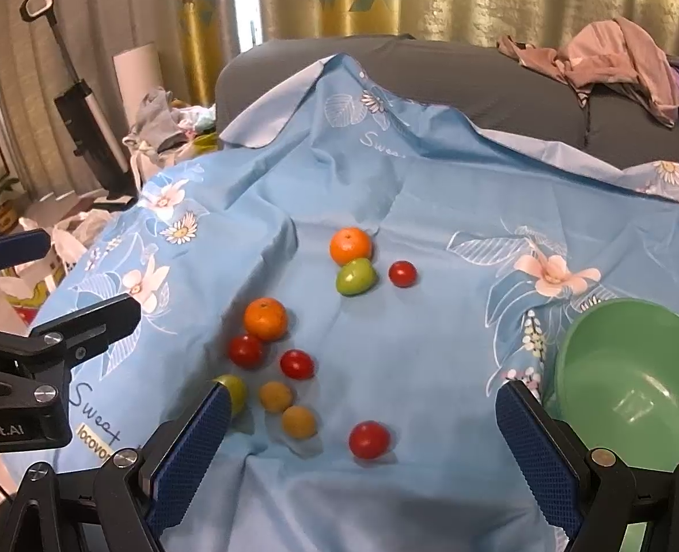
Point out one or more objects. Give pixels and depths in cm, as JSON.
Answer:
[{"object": "empty green bowl", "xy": [650, 396], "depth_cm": 21.9}, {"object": "blue floral cloth", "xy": [425, 362], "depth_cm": 29.7}]

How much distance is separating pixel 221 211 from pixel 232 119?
1.038ft

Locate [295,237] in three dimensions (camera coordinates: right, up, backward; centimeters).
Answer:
(-5.3, 4.5, -41.7)

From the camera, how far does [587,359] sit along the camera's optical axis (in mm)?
252

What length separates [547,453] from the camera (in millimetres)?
69

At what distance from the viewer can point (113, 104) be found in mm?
1157

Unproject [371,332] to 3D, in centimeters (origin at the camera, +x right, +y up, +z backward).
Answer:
(2.9, -5.3, -32.8)

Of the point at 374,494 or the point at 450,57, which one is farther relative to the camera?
the point at 450,57

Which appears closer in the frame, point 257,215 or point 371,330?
point 371,330

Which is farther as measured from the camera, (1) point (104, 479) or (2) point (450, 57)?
(2) point (450, 57)

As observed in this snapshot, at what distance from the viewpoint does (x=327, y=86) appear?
585 millimetres

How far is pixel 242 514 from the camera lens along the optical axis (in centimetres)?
19.6

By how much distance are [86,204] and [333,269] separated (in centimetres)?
167.0

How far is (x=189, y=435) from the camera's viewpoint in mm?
80

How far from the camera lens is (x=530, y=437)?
79 mm

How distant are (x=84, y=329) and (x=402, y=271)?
0.981ft

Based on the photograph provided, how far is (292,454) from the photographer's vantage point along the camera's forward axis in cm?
23.9

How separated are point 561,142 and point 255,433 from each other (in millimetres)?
629
